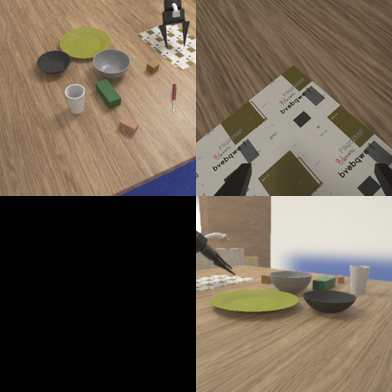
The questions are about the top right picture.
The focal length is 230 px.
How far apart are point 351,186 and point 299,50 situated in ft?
0.416

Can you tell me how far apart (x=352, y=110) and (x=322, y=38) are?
0.081 m

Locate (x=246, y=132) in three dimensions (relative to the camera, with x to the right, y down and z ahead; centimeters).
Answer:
(-3.8, 2.7, 18.2)

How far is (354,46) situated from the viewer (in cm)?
19.9

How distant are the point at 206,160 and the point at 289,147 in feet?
0.217

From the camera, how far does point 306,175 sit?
153 mm

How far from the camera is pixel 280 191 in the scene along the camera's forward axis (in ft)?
0.498

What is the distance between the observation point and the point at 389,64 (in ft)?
0.593

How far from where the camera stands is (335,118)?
16.9 centimetres

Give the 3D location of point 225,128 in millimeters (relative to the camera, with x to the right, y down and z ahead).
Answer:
(-57, 25, 188)

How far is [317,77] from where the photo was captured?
19.2 centimetres

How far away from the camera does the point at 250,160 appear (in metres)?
0.169

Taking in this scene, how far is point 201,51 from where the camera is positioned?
0.246m

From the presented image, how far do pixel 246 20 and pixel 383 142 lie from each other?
0.194m

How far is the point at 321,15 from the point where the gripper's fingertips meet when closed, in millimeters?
165

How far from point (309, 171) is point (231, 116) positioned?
0.081 metres

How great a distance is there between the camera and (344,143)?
0.517 ft

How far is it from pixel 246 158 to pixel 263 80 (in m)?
0.071

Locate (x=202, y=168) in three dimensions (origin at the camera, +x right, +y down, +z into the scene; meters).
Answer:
(-0.070, 0.054, 0.175)
